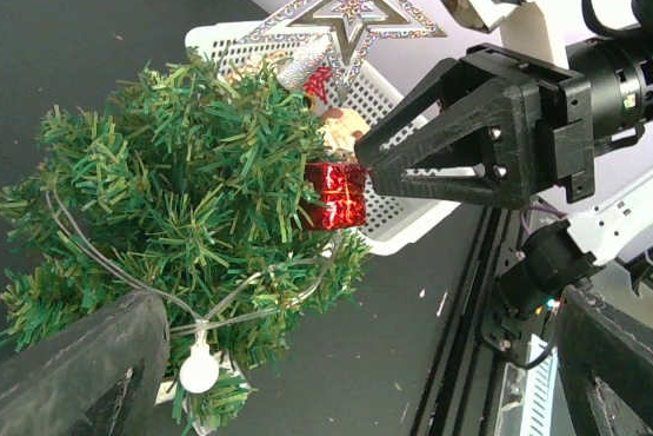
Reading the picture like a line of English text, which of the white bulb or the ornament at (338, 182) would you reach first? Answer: The white bulb
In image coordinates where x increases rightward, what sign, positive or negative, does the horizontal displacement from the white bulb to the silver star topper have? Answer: Positive
